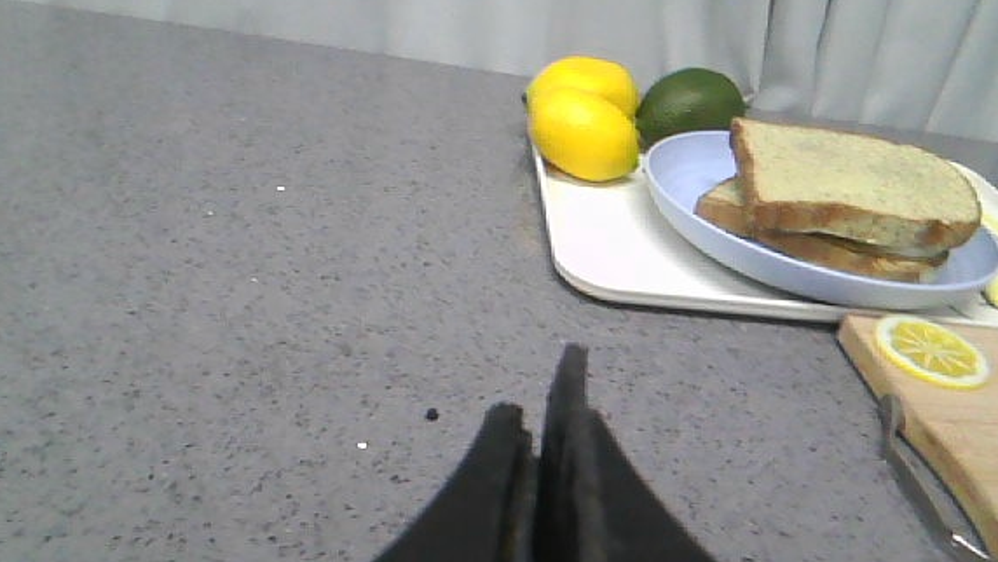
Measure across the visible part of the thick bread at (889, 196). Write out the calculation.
Actual size: about 14.0 cm
Opposite edges: (742, 177), (979, 208)
Apparent size = sqrt((979 - 742)^2 + (208 - 177)^2) = 239 px
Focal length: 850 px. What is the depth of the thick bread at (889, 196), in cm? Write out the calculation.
Distance = focal length * actual size / apparent size = 850 * 14.0 / 239 = 49.8 cm
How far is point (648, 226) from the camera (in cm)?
55.4
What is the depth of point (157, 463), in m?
0.32
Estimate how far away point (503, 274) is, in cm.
47.2
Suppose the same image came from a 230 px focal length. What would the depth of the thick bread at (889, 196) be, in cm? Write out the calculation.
Distance = focal length * actual size / apparent size = 230 * 14.0 / 239 = 13.5 cm
